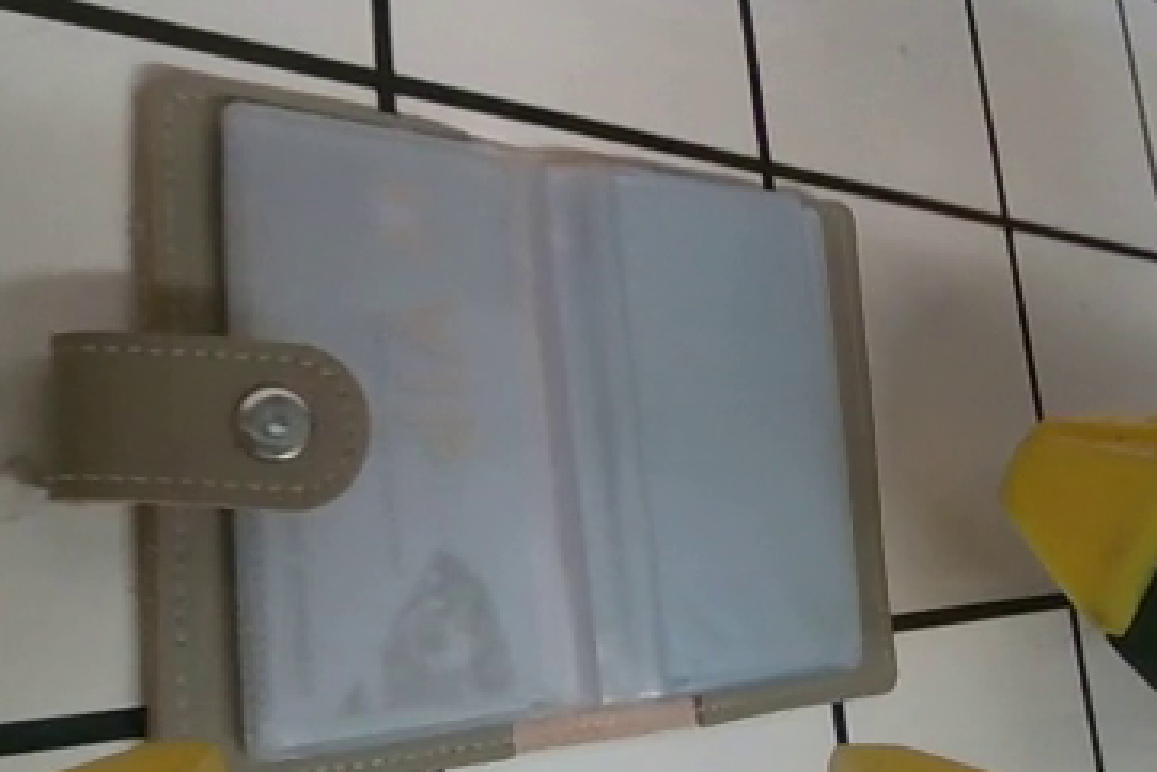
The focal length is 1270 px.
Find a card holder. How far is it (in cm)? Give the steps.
Position in the image: (533, 526)
Edges: (430, 127), (488, 756)
Apparent size = sqrt((488 - 430)^2 + (756 - 127)^2) = 632 px
Real size ≈ 9.9 cm
Depth = focal length * real size / apparent size = 1270 * 9.9 / 632 = 19.9 cm
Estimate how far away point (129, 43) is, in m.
0.187
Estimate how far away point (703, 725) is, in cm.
22.4
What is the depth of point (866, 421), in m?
0.267
